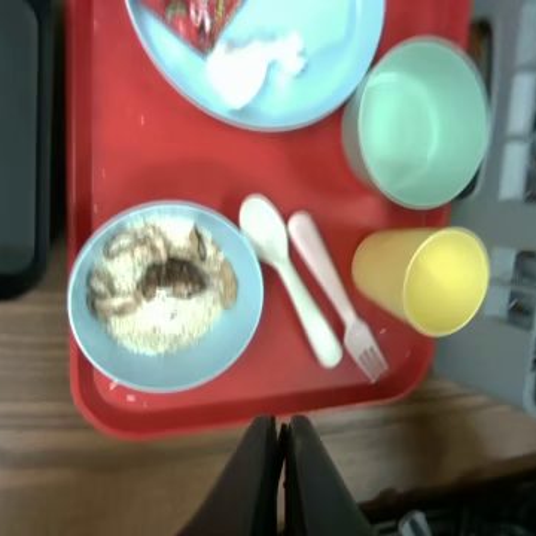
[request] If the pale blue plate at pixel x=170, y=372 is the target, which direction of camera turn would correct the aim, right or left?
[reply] Left
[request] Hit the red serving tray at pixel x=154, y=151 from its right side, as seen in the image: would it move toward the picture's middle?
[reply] No
